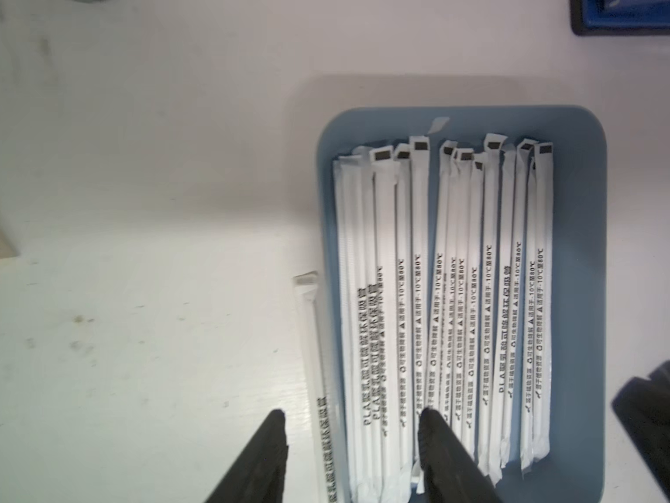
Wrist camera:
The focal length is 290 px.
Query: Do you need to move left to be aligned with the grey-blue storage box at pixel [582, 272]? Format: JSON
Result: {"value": false}
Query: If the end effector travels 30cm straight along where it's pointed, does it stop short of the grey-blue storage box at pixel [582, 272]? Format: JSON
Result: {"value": false}
